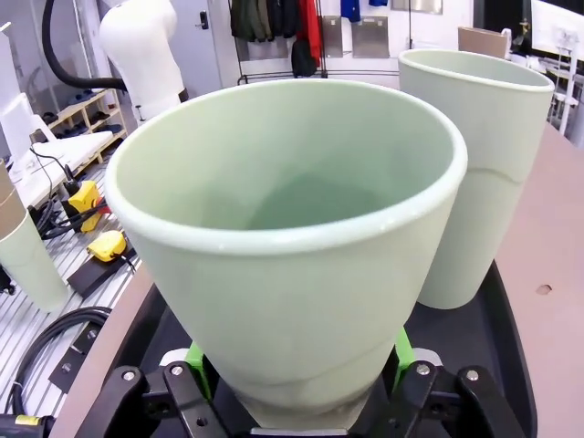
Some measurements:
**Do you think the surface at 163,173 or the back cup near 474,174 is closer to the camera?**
the surface at 163,173

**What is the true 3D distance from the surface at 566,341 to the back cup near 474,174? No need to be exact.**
approximately 16 cm

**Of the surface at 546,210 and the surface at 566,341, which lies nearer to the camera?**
the surface at 566,341

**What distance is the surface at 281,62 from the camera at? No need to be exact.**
approximately 370 cm

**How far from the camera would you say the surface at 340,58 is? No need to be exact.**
approximately 355 cm

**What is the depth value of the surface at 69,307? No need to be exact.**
approximately 44 cm

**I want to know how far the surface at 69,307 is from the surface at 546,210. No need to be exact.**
approximately 67 cm

